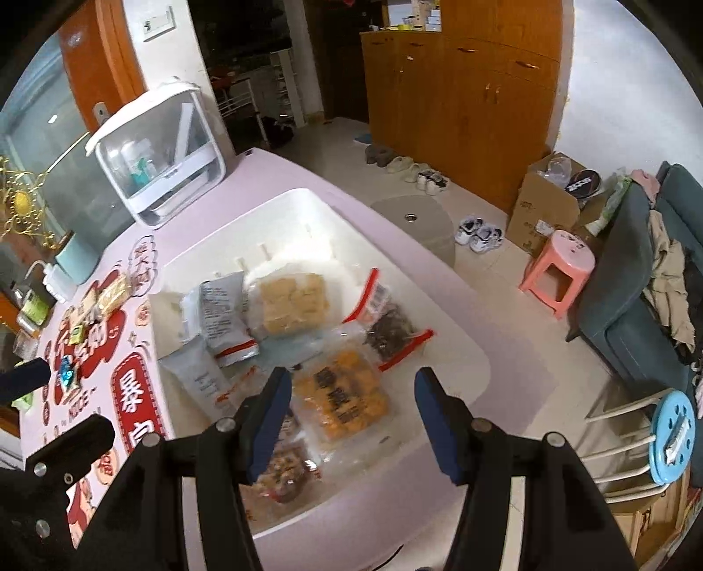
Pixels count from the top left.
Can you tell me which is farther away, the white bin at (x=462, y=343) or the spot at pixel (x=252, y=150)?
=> the spot at pixel (x=252, y=150)
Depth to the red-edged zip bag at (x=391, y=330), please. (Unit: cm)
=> about 25.2 centimeters
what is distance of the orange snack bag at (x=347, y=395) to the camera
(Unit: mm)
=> about 223 millimeters
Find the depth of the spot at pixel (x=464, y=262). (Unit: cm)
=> about 126.7 centimeters
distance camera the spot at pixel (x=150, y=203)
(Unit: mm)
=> about 435 millimeters
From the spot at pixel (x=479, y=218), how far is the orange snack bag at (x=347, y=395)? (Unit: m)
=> about 1.439 meters
